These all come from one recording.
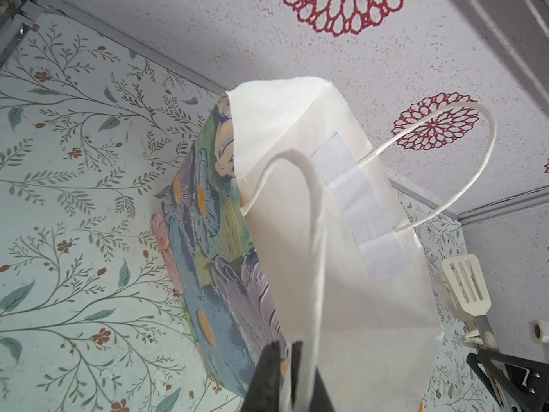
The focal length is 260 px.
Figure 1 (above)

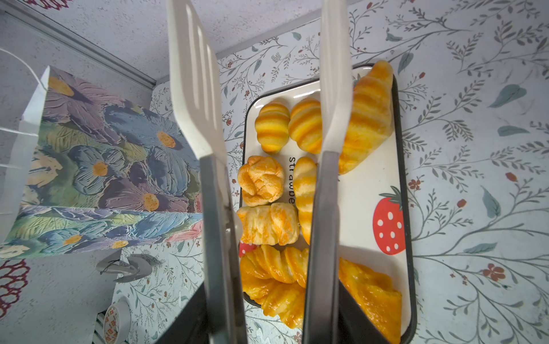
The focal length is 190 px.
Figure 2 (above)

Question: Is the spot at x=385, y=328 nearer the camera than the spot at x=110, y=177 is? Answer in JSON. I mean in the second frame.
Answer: {"value": true}

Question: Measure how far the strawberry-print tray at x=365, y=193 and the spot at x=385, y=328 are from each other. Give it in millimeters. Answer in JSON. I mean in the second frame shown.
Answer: {"value_mm": 144}

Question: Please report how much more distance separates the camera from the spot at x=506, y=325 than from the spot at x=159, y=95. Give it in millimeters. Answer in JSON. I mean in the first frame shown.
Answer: {"value_mm": 285}

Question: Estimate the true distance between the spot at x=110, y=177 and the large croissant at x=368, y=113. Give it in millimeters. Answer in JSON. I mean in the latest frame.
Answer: {"value_mm": 335}

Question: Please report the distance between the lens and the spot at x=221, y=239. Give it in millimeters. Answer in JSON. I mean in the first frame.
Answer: {"value_mm": 173}

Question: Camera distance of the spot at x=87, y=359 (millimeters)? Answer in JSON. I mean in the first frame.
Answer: {"value_mm": 295}

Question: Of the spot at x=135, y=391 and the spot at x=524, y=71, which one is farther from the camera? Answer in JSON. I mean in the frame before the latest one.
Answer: {"value": "spot at x=524, y=71"}

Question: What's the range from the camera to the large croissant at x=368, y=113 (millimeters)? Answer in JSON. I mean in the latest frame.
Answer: {"value_mm": 243}

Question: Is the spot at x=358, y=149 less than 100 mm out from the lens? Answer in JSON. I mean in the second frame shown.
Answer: {"value": false}

